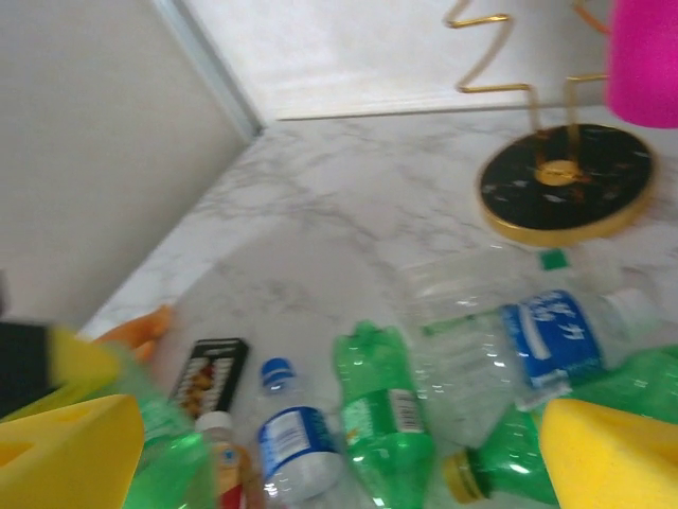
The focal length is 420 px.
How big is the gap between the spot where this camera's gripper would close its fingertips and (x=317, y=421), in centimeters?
24.1

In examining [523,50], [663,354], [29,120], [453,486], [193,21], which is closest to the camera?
[663,354]

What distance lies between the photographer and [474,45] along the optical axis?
0.498m

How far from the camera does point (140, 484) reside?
0.597 ft

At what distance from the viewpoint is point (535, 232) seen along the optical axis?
370 millimetres

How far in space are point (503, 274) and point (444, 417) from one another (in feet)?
0.374

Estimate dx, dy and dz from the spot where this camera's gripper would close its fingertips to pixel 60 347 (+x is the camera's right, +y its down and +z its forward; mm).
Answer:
(-137, 8, 109)

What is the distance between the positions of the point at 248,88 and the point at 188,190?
0.748 ft

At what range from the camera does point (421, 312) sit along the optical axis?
13.00 inches

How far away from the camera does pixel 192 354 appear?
1.497 feet

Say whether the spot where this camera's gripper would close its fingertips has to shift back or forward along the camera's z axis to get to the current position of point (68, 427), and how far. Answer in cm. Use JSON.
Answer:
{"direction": "back", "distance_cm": 1.9}

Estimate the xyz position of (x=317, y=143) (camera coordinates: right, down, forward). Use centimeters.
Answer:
(-3.5, -18.9, 68.9)

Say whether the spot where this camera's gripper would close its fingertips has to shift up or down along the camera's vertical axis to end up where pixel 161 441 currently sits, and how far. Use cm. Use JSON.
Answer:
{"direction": "down", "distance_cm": 5.2}

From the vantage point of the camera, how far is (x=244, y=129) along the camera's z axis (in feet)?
2.840

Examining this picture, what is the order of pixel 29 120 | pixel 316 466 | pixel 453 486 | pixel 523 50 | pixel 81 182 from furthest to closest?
1. pixel 81 182
2. pixel 29 120
3. pixel 523 50
4. pixel 316 466
5. pixel 453 486

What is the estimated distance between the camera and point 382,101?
2.113 ft

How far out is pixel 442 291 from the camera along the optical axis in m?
0.327

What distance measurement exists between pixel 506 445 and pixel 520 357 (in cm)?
5.4

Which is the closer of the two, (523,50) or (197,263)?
(523,50)

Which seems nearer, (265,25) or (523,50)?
(523,50)

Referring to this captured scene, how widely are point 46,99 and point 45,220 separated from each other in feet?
0.579

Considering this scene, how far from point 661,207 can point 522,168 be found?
0.403 ft

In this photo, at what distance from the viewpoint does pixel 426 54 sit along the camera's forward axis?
541mm

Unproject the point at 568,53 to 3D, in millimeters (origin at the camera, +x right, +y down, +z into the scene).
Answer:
(251, -223, 452)

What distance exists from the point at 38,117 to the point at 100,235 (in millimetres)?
194

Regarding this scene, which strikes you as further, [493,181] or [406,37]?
[406,37]

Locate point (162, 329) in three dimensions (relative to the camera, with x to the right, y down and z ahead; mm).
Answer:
(-217, 88, 512)
